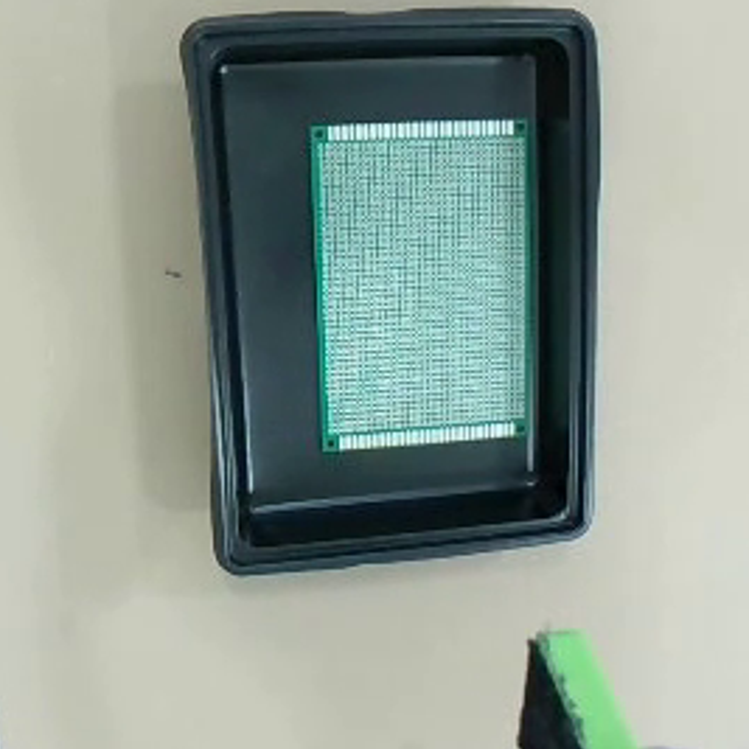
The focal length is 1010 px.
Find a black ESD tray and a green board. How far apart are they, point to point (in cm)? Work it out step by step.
Black ESD tray: pixel (270, 77), depth ≈ 33.7 cm
Green board: pixel (419, 203), depth ≈ 35.3 cm
Difference in the image plane ≈ 6.7 cm
Depth difference = 35.3 - 33.7 = 1.6 cm
Straight-line distance = sqrt(difference in the image plane^2 + depth difference^2) = sqrt(6.7^2 + 1.6^2) = 6.9 cm
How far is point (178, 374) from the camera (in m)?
0.36
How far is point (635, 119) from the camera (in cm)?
35.4
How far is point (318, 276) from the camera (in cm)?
35.6
